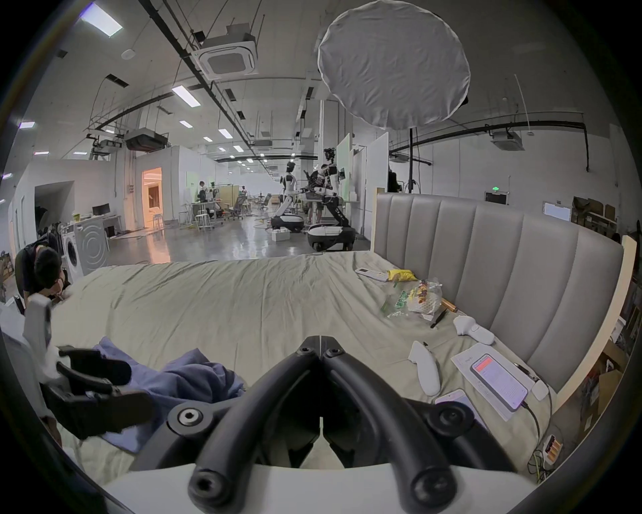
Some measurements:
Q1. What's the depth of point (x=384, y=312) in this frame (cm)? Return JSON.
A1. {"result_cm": 53.2}

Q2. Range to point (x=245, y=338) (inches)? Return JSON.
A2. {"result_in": 16.5}

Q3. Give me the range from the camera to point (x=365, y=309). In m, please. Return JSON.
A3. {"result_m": 0.546}

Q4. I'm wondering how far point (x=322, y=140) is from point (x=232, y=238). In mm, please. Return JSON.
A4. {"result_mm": 4094}

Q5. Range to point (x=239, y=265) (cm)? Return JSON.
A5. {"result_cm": 88.5}

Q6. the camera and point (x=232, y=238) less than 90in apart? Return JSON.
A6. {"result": false}

